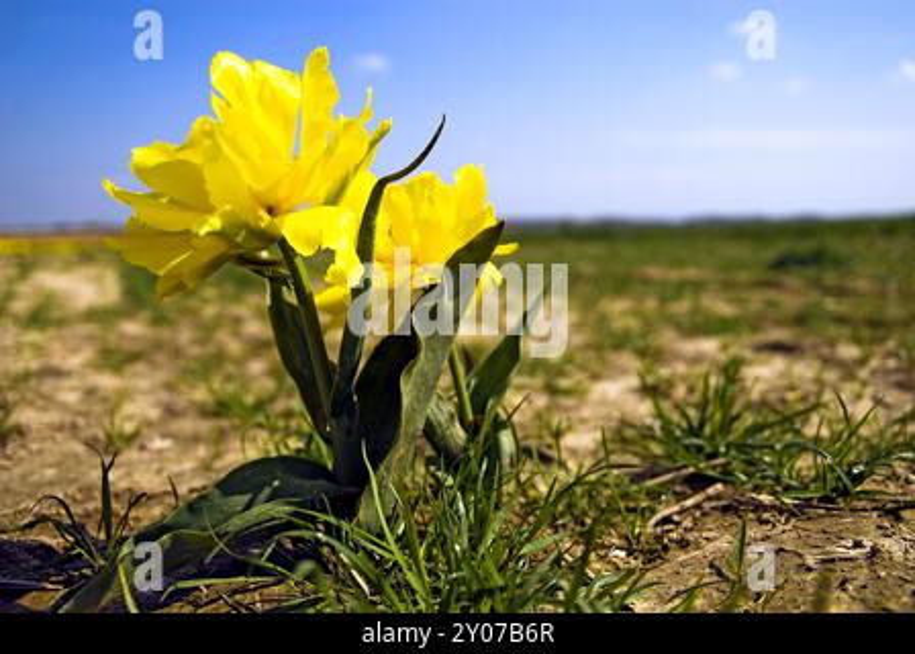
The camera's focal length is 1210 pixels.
Judging by eye, the surface at (x=497, y=381) is sixty-one centimetres from the camera.
The yellow petal located at (x=317, y=103) lies at a distance from the surface at (x=415, y=238) of about eight centimetres.
The z-distance from the camera to the yellow petal located at (x=317, y=103) is forty-eight centimetres.
